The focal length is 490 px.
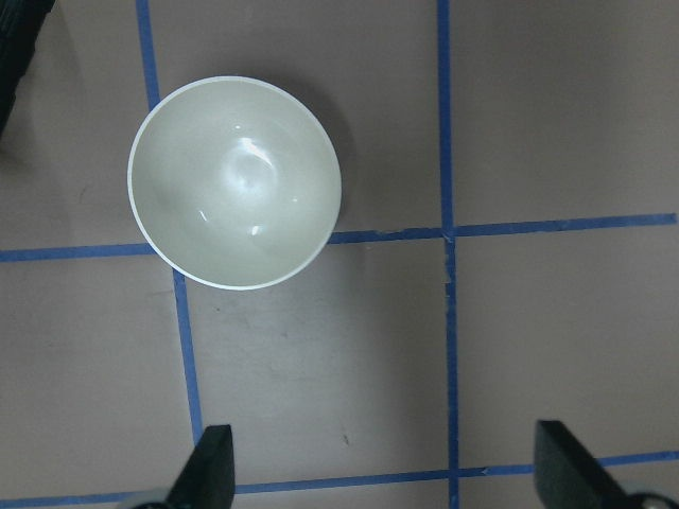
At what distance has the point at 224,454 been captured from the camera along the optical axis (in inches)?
5.35

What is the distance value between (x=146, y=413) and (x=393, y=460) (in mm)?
237

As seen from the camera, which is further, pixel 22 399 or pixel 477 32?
pixel 22 399

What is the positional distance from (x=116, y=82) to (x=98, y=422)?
0.997 feet

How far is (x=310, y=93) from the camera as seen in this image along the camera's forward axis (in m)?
0.41

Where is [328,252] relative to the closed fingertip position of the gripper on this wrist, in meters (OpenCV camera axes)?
(-0.025, -0.061, 0.275)

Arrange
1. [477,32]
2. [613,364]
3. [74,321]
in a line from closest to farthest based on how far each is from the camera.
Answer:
[477,32] < [74,321] < [613,364]

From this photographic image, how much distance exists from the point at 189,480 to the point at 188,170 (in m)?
0.32

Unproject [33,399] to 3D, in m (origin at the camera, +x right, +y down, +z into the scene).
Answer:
(-0.282, 0.131, 0.448)

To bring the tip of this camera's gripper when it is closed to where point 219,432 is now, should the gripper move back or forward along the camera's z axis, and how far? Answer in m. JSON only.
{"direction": "back", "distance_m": 0.021}

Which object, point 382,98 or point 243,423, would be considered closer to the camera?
point 382,98

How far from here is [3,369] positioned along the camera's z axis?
1.447ft

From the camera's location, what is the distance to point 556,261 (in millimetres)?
444

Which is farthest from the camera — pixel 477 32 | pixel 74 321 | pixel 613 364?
pixel 613 364

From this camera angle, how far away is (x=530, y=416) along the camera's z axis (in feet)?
1.56

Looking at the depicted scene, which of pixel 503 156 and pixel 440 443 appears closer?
pixel 503 156

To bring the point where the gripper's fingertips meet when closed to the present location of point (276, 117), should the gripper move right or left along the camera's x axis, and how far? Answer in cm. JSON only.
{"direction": "left", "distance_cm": 6.3}

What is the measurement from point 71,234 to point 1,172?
74mm

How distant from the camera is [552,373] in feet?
1.53

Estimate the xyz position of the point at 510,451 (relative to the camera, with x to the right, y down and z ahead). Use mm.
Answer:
(165, 190, 481)

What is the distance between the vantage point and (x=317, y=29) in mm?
397

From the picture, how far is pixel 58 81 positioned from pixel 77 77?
0.02 metres

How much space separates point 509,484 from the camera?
0.49 m

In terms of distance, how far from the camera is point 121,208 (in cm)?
41.9

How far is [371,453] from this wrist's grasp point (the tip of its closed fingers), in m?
0.34

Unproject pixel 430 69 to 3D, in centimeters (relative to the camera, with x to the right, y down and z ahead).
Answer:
(7.2, -15.5, 40.6)

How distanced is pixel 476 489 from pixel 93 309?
402 mm
